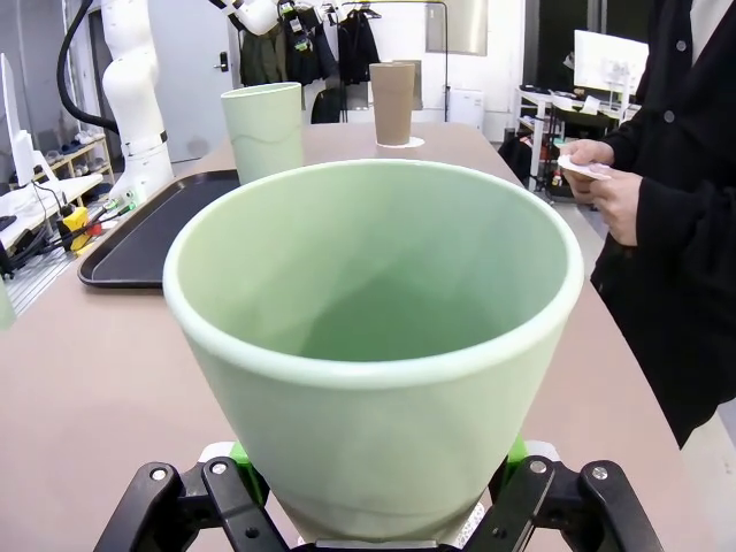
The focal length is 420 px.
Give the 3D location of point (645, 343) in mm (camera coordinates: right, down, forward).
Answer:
(376, 70, 481)

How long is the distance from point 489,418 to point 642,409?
244 millimetres

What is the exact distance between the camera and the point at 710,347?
0.386 m

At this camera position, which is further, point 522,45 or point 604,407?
point 522,45

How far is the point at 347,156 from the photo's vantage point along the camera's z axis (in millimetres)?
708

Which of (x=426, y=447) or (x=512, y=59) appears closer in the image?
(x=426, y=447)

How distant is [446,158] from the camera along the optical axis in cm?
69.1

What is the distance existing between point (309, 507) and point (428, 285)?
0.071 m

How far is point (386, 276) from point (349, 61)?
3.970 meters

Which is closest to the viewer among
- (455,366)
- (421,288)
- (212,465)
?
(455,366)

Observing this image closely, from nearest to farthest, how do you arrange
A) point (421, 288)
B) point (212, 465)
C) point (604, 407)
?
point (212, 465), point (421, 288), point (604, 407)

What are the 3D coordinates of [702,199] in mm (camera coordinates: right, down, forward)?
(348, -97, 332)

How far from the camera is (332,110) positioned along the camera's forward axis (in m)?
3.678

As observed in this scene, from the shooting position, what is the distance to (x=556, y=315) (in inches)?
2.44

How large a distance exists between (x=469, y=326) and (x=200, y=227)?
79 mm

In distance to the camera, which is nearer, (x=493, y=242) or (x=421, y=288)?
(x=493, y=242)

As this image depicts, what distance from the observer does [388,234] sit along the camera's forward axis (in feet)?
0.396

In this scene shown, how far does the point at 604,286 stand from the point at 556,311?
61.5 centimetres

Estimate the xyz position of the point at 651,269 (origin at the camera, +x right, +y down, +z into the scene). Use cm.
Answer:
(36.4, -2.9, 45.6)

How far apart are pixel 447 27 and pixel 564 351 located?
407.5 centimetres

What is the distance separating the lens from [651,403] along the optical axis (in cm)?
23.8

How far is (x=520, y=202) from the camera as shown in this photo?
94mm

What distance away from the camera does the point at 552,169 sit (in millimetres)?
2746
